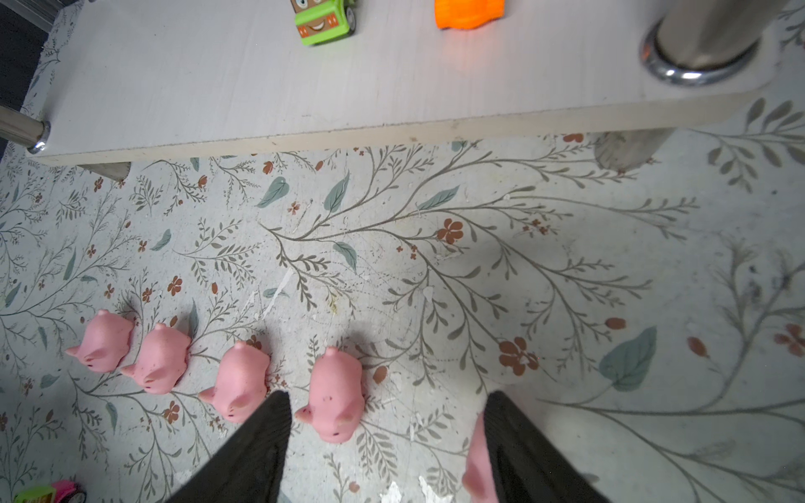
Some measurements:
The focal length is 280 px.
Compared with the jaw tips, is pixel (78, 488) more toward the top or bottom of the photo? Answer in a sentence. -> Pixel (78, 488) is closer to the bottom edge than the jaw tips.
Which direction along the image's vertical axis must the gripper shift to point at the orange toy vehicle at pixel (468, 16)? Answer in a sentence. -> The answer is up.
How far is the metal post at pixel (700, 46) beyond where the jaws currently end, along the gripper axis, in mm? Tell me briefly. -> 43 millimetres forward.
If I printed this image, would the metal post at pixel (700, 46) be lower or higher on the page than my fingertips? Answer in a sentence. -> The metal post at pixel (700, 46) is higher in the image.
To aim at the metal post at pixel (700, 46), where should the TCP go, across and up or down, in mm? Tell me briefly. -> Approximately 100 millimetres right and 100 millimetres up.
